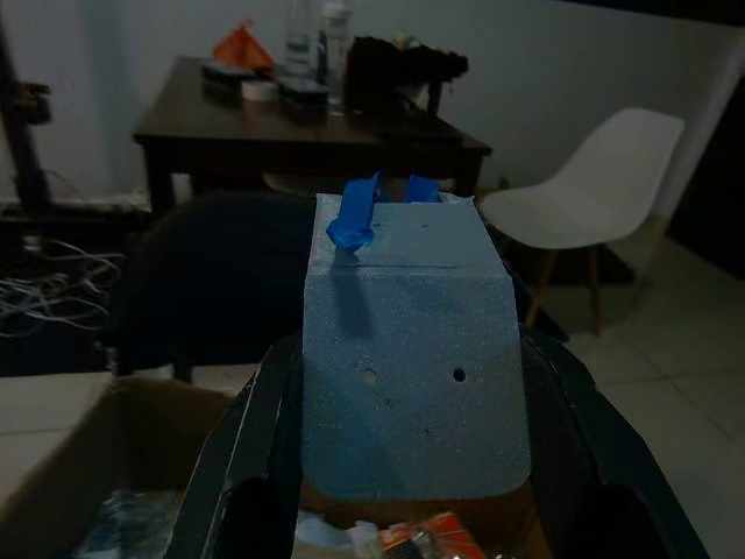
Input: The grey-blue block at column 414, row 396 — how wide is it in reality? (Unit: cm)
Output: 4.2 cm.
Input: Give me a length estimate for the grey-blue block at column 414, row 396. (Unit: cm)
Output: 6.9 cm.
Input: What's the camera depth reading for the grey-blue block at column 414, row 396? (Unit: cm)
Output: 9.2 cm.
